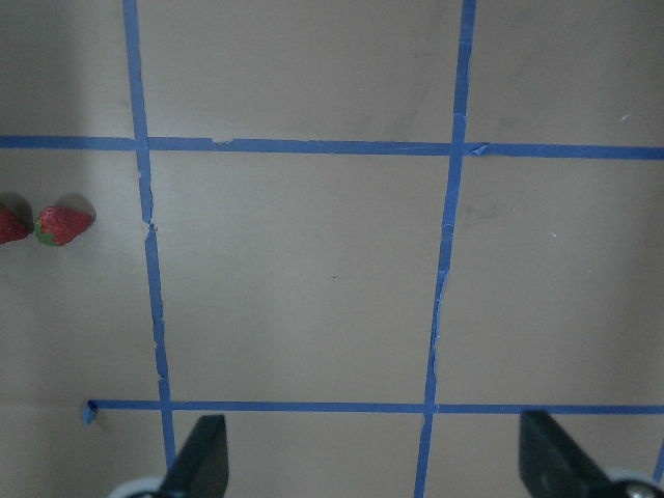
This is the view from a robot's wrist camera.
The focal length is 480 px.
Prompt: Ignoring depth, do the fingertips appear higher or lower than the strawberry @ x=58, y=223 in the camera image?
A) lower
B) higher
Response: A

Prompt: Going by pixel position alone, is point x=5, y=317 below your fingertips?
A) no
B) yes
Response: A

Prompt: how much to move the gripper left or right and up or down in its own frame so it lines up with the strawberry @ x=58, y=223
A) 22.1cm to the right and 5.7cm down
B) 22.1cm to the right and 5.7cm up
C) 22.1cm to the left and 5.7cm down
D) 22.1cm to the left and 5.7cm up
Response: D

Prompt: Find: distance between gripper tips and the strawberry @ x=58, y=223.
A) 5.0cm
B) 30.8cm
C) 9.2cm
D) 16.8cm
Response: B

